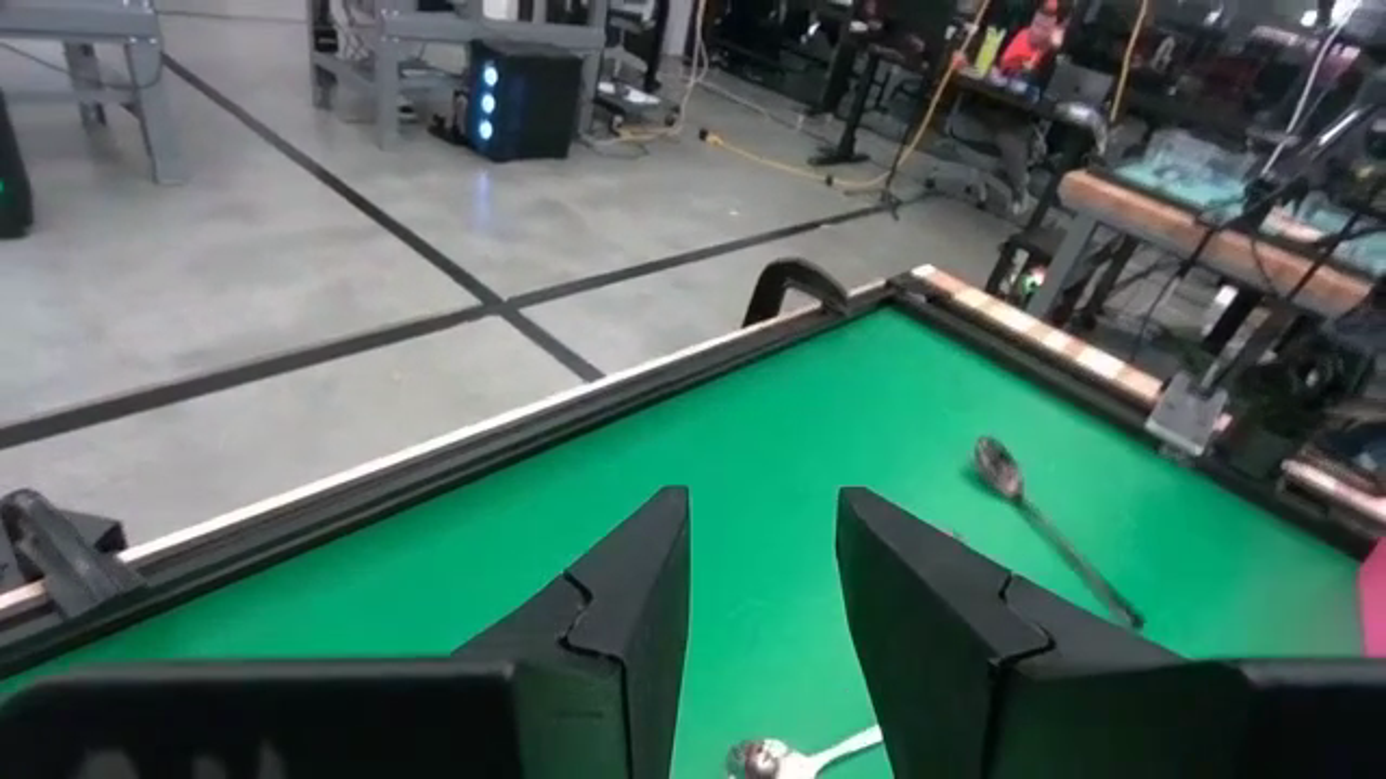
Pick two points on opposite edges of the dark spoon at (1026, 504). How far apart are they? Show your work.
Actual size ≈ 14.7 cm
Edge pixels: (977, 443), (1111, 609)
Size in pixels = √((1111 - 977)² + (609 - 443)²) = 213 px
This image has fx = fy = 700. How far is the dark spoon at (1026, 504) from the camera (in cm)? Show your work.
Depth = focal length × actual size / size in pixels = 700 × 14.7 / 213 = 48.3 cm
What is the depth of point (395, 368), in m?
1.80
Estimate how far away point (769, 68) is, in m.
5.40
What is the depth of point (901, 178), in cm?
452.7
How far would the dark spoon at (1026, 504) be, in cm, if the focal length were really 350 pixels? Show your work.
Depth = focal length × actual size / size in pixels = 350 × 14.7 / 213 = 24.2 cm
